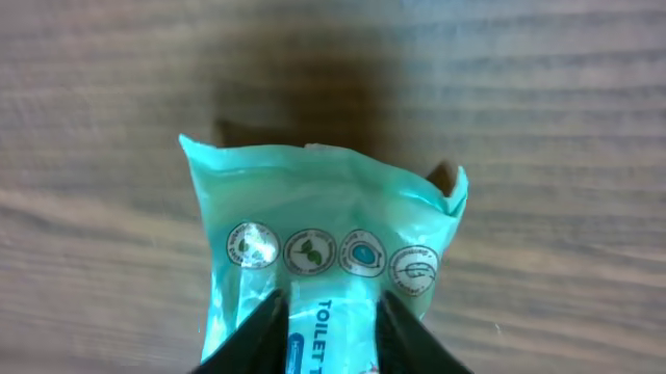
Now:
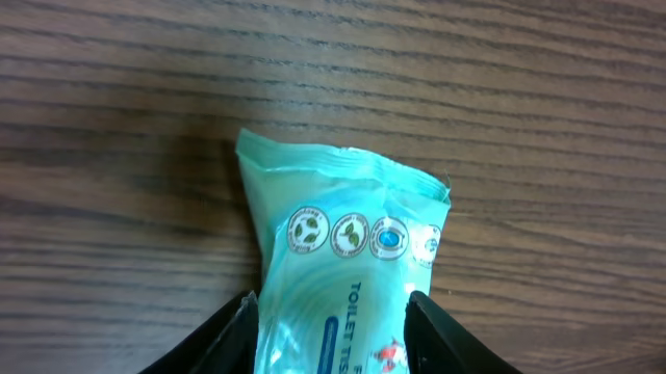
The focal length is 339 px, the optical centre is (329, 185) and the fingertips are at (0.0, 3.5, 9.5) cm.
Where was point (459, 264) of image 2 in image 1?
[511, 295]
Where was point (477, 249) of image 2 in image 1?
[541, 279]
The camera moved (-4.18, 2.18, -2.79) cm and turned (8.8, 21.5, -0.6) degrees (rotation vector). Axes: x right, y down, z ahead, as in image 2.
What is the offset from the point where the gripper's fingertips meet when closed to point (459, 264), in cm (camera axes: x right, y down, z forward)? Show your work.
Same point in image 1: (511, 295)
Lens distortion: small
With the camera's turn undone = (511, 295) rotated by (-8.8, -21.5, 0.6) degrees = (373, 341)
Parallax in x = 373 - 459 = -86 px
Pixels from centre = 373 - 329 = 44 px
Depth = (focal length × move right - pixels from centre × move ahead) / parallax = (339 × (-4.18) - 44 × (-2.79)) / (-86) = (-1417.02 - (-122.76)) / (-86) = -1294.26 / (-86) = 15.0 cm
Right of the camera = (x - centre x) × depth / focal length = (459 - 329) × 15.0 / 339 = 5.8 cm
Down from the camera = (y - centre y) × depth / focal length = (264 - 185) × 15.0 / 339 = 3.5 cm
From the fingertips = (right, down, depth) - fingertips = (5.8, 3.5, 15.0) - (0.0, 3.5, 9.5) = (5.8, 0.0, 5.5) cm
If I closed now, would that point be between the fingertips? no
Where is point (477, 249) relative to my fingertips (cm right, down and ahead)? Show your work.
Same point in image 1: (541, 279)
Lens distortion: small
With the camera's turn undone = (541, 279) rotated by (-8.8, -21.5, 0.6) degrees = (397, 322)
Parallax in x = 397 - 477 = -80 px
Pixels from centre = 397 - 329 = 68 px
Depth = (focal length × move right - pixels from centre × move ahead) / parallax = (339 × (-4.18) - 68 × (-2.79)) / (-80) = (-1417.02 - (-189.72)) / (-80) = -1227.3 / (-80) = 15.3 cm
Right of the camera = (x - centre x) × depth / focal length = (477 - 329) × 15.3 / 339 = 6.7 cm
Down from the camera = (y - centre y) × depth / focal length = (249 - 185) × 15.3 / 339 = 2.9 cm
From the fingertips = (right, down, depth) - fingertips = (6.7, 2.9, 15.3) - (0.0, 3.5, 9.5) = (6.7, -0.6, 5.8) cm
If I closed now, would that point be between the fingertips? no
